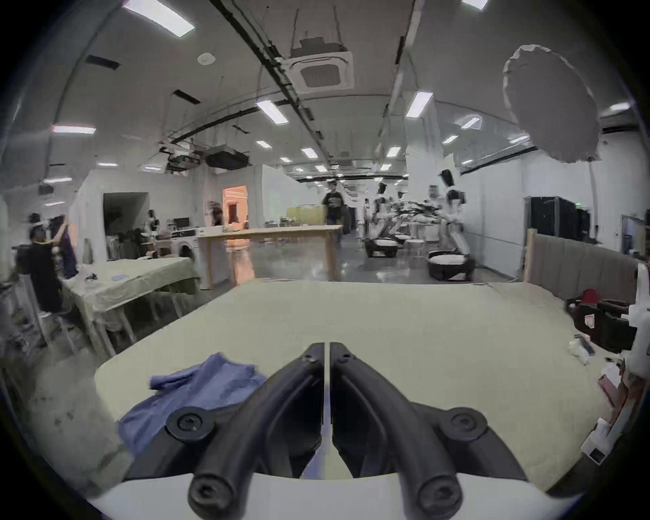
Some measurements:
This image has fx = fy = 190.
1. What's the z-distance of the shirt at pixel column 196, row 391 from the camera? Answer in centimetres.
33 centimetres
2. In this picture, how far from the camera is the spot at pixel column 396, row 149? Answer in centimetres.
607 centimetres
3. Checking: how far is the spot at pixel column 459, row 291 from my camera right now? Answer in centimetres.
89 centimetres
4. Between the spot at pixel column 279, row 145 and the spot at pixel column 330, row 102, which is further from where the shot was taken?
the spot at pixel column 279, row 145
